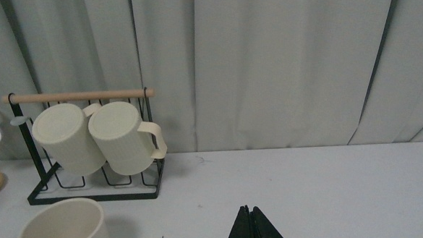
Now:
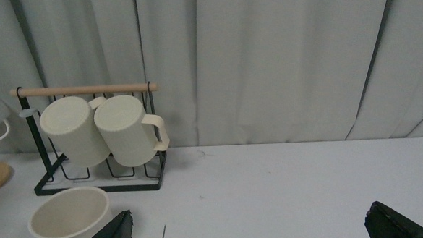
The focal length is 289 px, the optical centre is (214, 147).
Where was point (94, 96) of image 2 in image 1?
[89, 102]
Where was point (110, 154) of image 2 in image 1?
[106, 162]
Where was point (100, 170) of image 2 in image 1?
[95, 178]
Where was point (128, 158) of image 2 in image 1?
[124, 166]
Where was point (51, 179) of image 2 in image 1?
[45, 188]
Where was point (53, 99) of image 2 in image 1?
[47, 105]
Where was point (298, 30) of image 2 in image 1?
[299, 32]
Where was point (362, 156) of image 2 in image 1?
[365, 162]
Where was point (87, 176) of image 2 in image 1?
[83, 185]
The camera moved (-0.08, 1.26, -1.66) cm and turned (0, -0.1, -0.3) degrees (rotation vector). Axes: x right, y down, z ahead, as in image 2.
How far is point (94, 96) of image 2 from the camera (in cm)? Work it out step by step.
Match in image 1: (89, 102)
Lens distortion: small
With the camera's turn undone = (89, 102) rotated by (0, 0.1, 0.3) degrees = (90, 101)
Parallax in y = 101 - 96 = 5 px, too small to triangulate
Depth by eye ~ 52.1 cm
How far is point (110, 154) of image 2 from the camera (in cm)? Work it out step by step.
Match in image 1: (106, 162)
Lens distortion: small
With the camera's turn undone = (106, 162) rotated by (0, 0.1, 0.3) degrees = (106, 161)
Parallax in y = 161 - 154 = 7 px, too small to triangulate
Depth by eye ~ 58.7 cm
